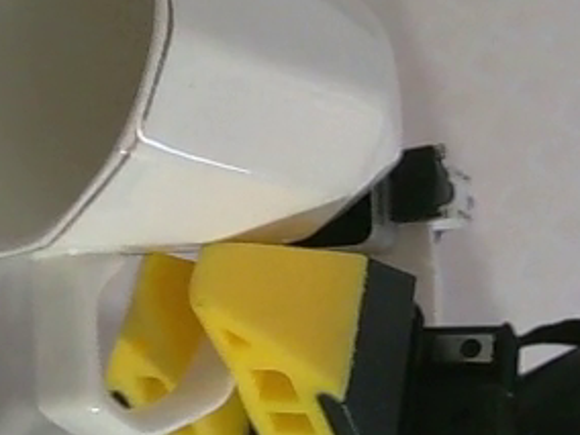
How far is the point at (97, 380) from me, looking through this camera, in m?
0.141

I need to know which of the point at (154, 111) and the point at (252, 252) is farther from the camera.
point at (252, 252)

What's the camera's distance to the point at (62, 109), in m?
0.182

depth of the point at (288, 156)
(Unit: m)
0.162

I want the one farther from the camera, the point at (56, 60) or the point at (207, 129).
point at (56, 60)

Please estimate how far the point at (97, 380) lies from the point at (154, 111). (Unit: m)
0.051

Length of the straight line joining the point at (288, 156) and the point at (207, 129), in m?
0.028

